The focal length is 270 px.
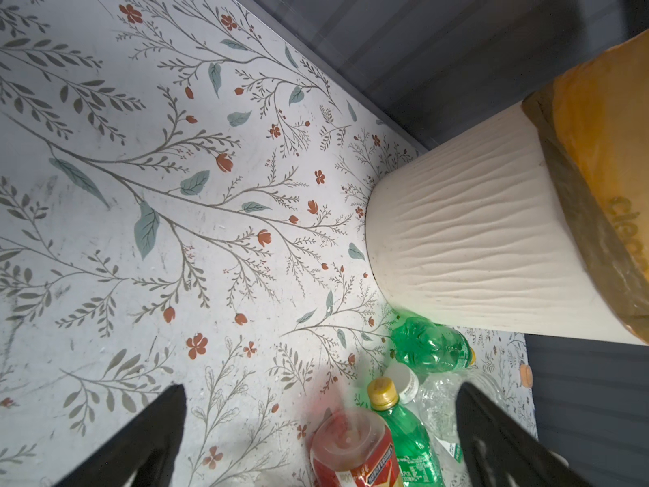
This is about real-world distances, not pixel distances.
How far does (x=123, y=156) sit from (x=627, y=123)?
1.141 feet

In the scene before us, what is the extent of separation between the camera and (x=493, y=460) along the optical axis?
7.8 cm

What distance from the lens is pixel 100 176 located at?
189 millimetres

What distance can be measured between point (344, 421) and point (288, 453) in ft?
0.191

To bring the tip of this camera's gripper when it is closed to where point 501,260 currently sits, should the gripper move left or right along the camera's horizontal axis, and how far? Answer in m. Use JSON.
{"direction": "right", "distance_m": 0.159}

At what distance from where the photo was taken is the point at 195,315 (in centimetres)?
21.5

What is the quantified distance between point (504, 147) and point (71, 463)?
379mm

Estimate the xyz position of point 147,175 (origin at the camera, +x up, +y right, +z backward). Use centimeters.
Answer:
(4.9, -13.7, -20.8)

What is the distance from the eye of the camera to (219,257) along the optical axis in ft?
0.770

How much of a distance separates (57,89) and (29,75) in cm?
1.4

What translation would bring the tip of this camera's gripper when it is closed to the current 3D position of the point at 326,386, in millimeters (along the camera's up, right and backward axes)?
(-89, 4, -192)

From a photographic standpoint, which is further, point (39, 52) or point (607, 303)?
point (607, 303)

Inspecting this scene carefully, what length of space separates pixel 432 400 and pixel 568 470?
30.4 centimetres

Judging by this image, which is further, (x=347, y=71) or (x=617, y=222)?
(x=347, y=71)

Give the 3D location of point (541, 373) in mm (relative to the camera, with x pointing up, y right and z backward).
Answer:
(-317, 564, -721)

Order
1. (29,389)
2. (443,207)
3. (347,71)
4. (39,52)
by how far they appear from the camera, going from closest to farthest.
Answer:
(29,389) → (39,52) → (443,207) → (347,71)

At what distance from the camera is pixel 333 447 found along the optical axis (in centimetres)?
24.0

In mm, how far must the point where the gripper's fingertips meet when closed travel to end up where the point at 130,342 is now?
160

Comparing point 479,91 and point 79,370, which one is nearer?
point 79,370

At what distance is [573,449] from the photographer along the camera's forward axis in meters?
0.648

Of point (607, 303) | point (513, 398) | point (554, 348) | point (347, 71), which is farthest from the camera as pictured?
point (554, 348)

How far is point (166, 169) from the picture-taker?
0.218 m

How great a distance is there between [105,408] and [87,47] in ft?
0.775

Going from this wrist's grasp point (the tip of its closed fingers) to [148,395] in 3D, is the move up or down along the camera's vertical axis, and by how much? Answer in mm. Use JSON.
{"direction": "down", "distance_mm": 47}

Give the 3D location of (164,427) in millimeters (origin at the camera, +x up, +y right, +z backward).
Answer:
(-52, -48, -81)

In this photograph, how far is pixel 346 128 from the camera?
1.248 feet

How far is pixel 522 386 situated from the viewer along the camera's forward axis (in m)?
0.650
